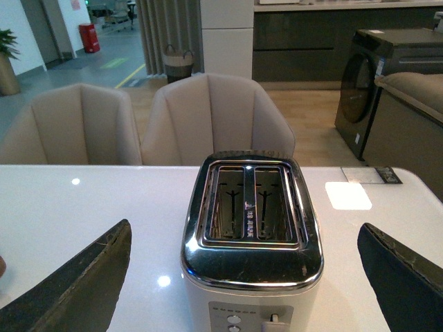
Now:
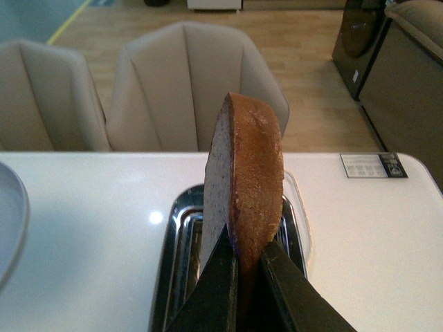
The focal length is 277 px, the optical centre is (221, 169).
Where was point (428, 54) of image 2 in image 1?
[417, 112]
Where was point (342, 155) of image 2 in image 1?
[342, 168]
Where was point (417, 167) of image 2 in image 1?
[411, 176]
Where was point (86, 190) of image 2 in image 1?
[120, 190]
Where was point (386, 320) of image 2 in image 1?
hidden
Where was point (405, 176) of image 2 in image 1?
[400, 183]
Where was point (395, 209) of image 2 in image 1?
[393, 206]
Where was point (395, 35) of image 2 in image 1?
[387, 100]
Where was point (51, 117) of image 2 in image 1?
[94, 143]
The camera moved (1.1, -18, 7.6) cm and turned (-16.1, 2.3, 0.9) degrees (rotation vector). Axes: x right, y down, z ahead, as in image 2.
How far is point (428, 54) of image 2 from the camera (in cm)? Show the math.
Same point in image 1: (417, 112)
Lens distortion: small
With the camera's turn undone = (417, 112) rotated by (16.1, -2.3, -0.9) degrees = (419, 23)
Disparity in y = 23 - 54 = -31 px
Pixels from centre = 23 - 169 = -146 px
Depth = (focal length * move down - pixels from centre * move ahead) / disparity = (277 * (-18) - (-146) * 7.6) / (-31) = (-4986 - (-1109.6)) / (-31) = -3876.4 / (-31) = 125.0 cm
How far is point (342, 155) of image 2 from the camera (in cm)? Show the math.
Same point in image 1: (342, 168)
Lens distortion: small
With the camera's turn undone = (342, 168) rotated by (16.1, -2.3, -0.9) degrees = (333, 87)
Disparity in y = 87 - 155 = -68 px
Pixels from centre = 87 - 169 = -82 px
Depth = (focal length * move down - pixels from centre * move ahead) / disparity = (277 * (-18) - (-82) * 7.6) / (-68) = (-4986 - (-623.2)) / (-68) = -4362.8 / (-68) = 64.2 cm
